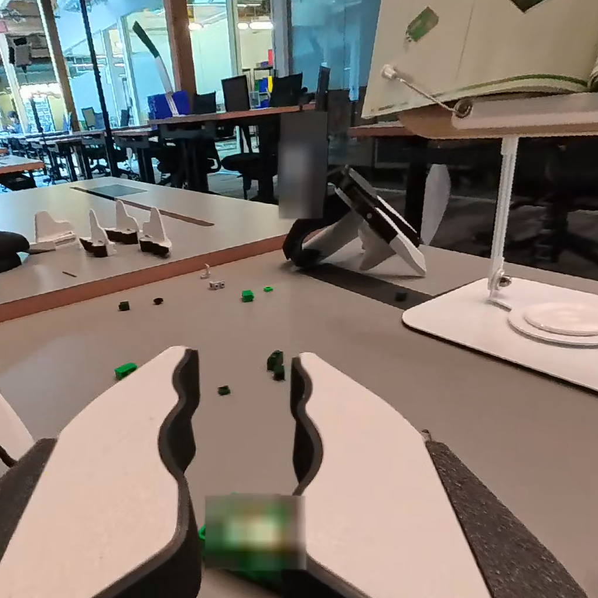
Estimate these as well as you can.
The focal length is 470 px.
Could you check if the surface at <347, 86> is closer to the camera than 900 cm?

Yep.

What's the length of the vector from the surface at <469, 567> to the surface at <446, 168>? Use cm. Just the number.

268.9

Is the surface at <380, 388> less than 50 cm out from the lens?

Yep.

I'm trying to figure out how much farther back the surface at <446, 168> is than the surface at <207, 456>. Any idea? Use cm. Just the number.

232.3

